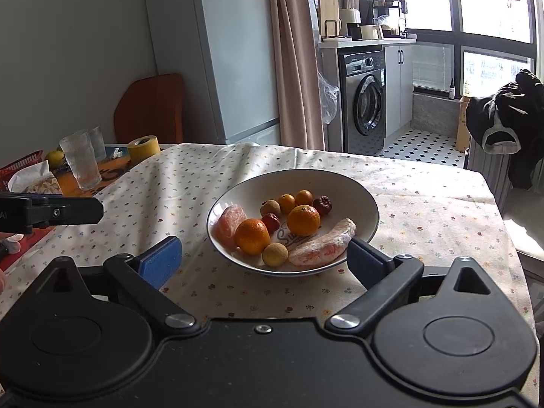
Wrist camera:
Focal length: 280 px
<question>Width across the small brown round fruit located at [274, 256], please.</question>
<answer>2.8cm</answer>
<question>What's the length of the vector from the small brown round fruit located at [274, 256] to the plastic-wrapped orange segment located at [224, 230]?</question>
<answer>6.6cm</answer>
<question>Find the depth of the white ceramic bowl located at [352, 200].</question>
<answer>35.3cm</answer>
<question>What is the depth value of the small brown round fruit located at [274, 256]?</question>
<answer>28.7cm</answer>
